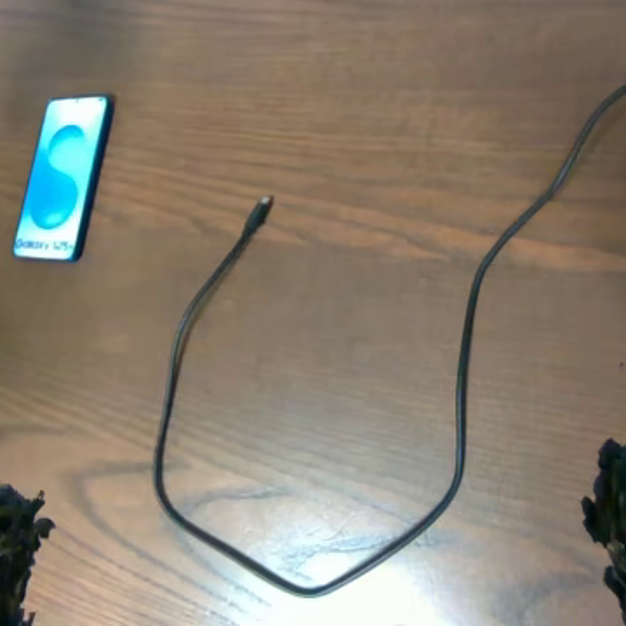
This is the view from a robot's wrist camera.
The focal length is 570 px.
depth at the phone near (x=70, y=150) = 51.0 centimeters
